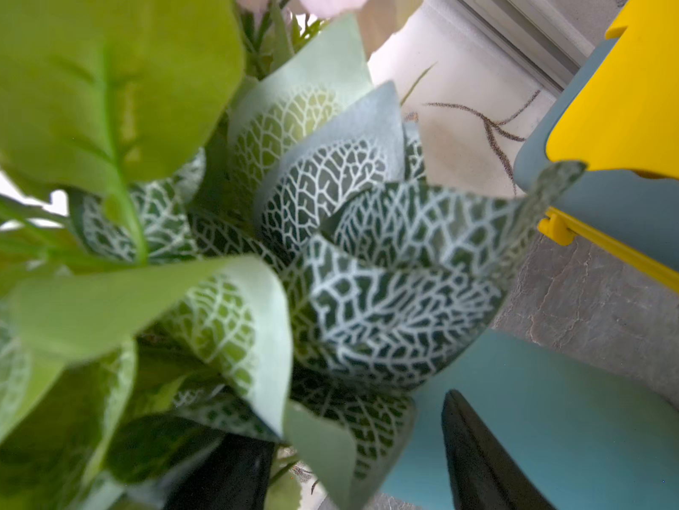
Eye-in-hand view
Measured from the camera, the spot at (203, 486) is 0.063 meters away.
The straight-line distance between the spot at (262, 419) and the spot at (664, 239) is 0.136 meters.
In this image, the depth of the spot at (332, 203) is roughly 0.088 meters.
